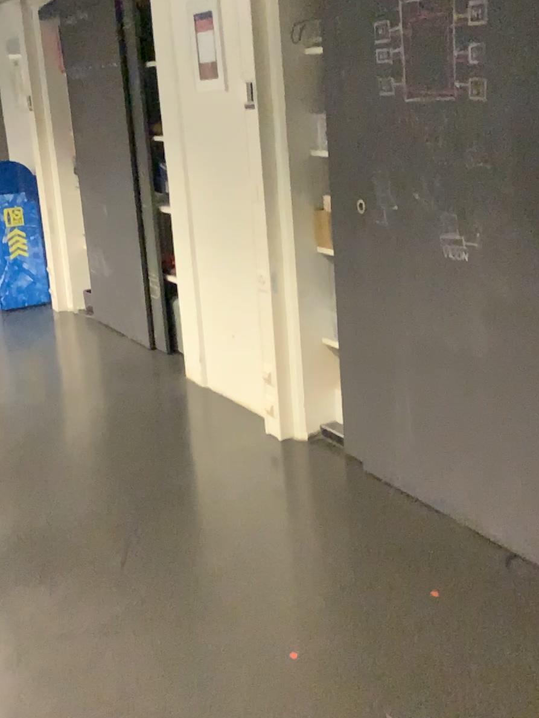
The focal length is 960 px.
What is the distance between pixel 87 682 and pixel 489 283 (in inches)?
63.0

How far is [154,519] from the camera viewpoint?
353cm

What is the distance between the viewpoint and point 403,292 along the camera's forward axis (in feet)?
10.9

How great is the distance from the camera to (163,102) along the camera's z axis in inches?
189

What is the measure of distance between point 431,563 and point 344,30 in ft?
6.00

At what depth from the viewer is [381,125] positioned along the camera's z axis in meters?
3.24

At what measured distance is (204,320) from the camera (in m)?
4.80

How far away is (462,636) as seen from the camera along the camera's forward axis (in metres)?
2.66

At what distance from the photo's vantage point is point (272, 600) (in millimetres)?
2928

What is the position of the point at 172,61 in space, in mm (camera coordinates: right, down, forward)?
(-469, -1439, 4578)

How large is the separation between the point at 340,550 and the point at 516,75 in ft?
5.24

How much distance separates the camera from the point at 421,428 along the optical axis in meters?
3.39

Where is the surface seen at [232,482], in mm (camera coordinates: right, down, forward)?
(-146, 480, 3803)

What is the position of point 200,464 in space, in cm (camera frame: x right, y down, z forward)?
(-28, 43, 401)

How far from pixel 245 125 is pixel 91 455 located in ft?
5.10

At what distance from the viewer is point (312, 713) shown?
2.40 metres
